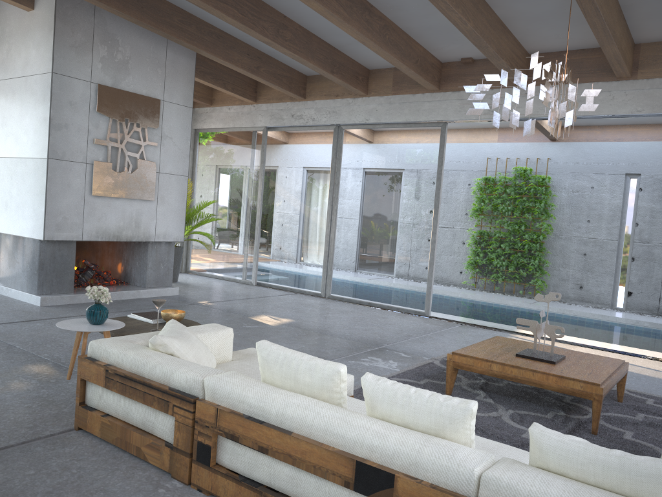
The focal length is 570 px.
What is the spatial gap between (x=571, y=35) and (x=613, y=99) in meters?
0.89

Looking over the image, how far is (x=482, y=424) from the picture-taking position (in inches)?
152

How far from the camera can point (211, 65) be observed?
8.95m

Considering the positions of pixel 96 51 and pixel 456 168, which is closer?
pixel 96 51

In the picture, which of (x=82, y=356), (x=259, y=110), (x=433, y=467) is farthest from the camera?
(x=259, y=110)

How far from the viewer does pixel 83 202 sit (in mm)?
6961

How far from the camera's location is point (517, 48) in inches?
267

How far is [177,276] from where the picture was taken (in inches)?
377

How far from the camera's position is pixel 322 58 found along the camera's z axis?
7575 mm

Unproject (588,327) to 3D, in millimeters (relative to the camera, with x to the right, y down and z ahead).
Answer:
(3902, 1199, 8682)

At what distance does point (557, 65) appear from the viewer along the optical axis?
344 centimetres

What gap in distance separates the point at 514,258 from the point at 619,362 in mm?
6997

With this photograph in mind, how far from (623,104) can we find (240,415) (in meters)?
5.98

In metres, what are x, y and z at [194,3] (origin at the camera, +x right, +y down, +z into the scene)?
(-1.42, -2.54, 5.95)

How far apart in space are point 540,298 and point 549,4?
319 centimetres

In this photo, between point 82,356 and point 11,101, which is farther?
point 11,101

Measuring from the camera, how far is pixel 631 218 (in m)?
10.4

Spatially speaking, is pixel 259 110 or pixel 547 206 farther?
pixel 547 206

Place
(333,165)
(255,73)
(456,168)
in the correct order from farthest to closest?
(456,168), (333,165), (255,73)

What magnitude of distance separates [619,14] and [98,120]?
5.89 metres

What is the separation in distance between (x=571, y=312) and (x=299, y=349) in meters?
6.30

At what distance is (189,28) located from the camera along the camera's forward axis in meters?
7.22

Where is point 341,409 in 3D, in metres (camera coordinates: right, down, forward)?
(0.04, 0.66, 2.34)
